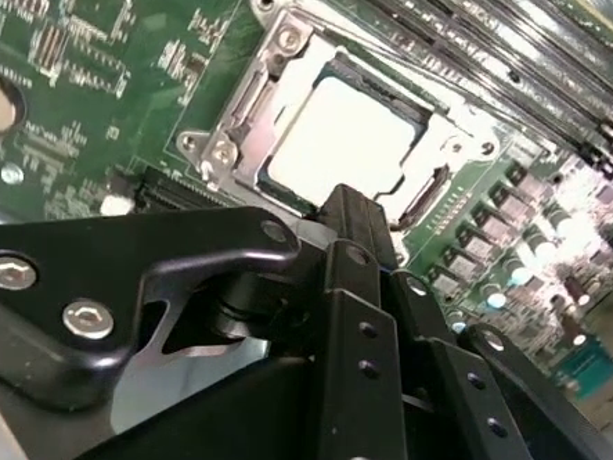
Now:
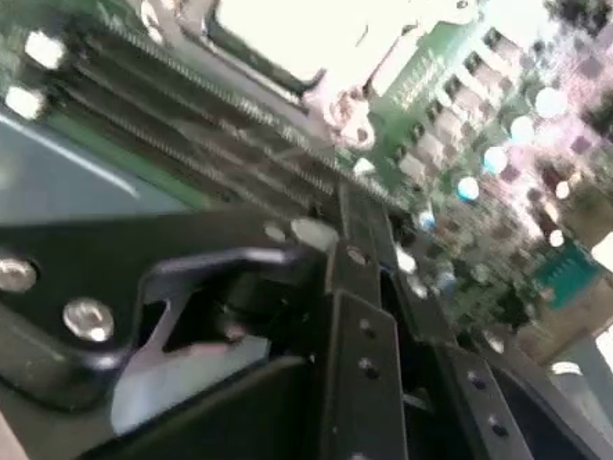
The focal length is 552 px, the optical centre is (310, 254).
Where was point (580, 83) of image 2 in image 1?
[596, 207]
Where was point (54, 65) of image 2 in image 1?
hidden
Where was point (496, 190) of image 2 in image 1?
[522, 297]
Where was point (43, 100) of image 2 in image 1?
hidden
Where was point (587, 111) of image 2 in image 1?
[604, 229]
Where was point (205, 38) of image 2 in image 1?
[257, 187]
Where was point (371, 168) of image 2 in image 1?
hidden
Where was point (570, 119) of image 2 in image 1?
[589, 237]
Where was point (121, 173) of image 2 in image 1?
hidden
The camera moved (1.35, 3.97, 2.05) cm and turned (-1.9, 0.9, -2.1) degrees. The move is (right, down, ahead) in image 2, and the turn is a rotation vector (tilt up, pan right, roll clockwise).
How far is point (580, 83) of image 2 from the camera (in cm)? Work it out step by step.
In image 1: (596, 207)
Lens distortion: small
With the camera's turn undone = (596, 207) rotated by (1.9, -0.9, 2.1) degrees = (588, 199)
Parallax in y = 199 - 83 = 116 px
Pixels from centre = 199 - 254 = -55 px
Depth = (focal length × move down - pixels from centre × move ahead) / parallax = (552 × 3.97 - (-55) × 2.05) / 116 = (2191.44 - (-112.75)) / 116 = 2304.19 / 116 = 19.9 cm
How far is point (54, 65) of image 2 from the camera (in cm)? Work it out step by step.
In image 1: hidden, so can't triangulate
Depth ≈ 17.7 cm
